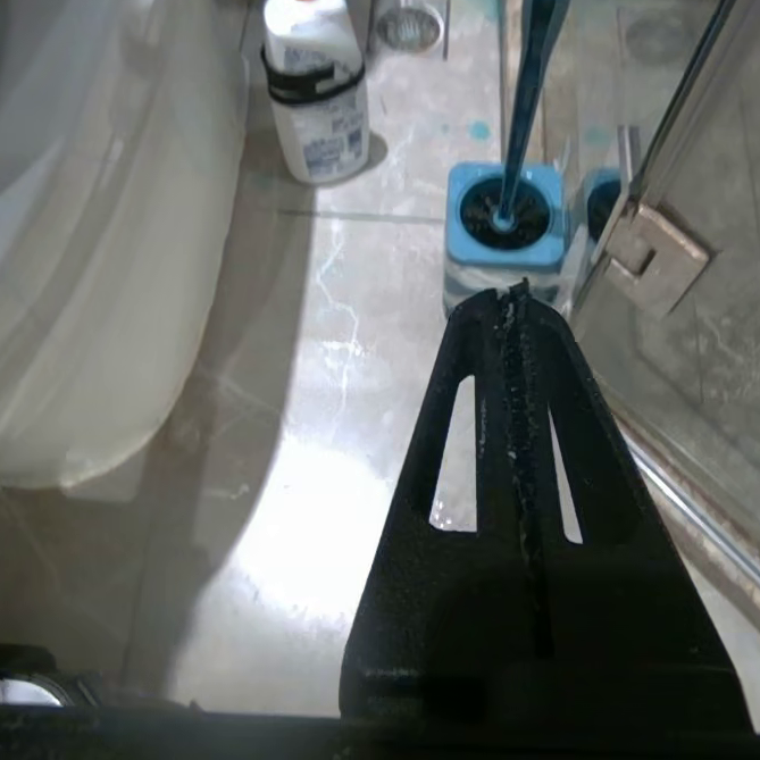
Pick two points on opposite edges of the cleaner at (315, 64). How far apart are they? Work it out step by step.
Actual size ≈ 8.2 cm
Edges: (267, 73), (362, 56)
Size in the image = √((362 − 267)² + (73 − 56)²) = 97 px
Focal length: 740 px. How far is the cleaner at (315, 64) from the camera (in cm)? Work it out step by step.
Depth = focal length × actual size / size in the image = 740 × 8.2 / 97 = 62.6 cm
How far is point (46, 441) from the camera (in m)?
0.499
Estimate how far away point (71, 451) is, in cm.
53.9
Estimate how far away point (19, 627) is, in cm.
56.6
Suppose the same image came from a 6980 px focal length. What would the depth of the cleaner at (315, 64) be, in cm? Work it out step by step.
Depth = focal length × actual size / size in the image = 6980 × 8.2 / 97 = 590.1 cm
